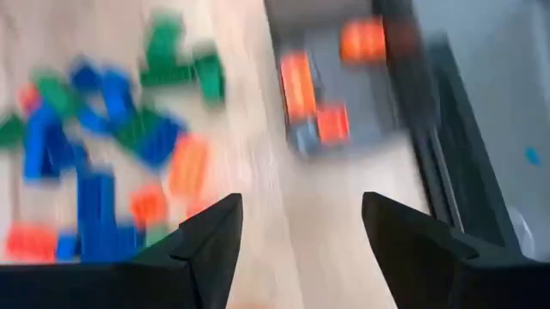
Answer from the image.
To line the gripper up with the green block at [12, 127] along the image's horizontal axis, should it move left or right?
Answer:
left
For the orange block at [301, 108] to reach the location of the green block at [12, 127], what distances along the camera's left/right, up/down and forward/back are needed? Report lengths in cm. Positive means left and up and forward.
Answer:
[+35.9, -1.5, +4.9]
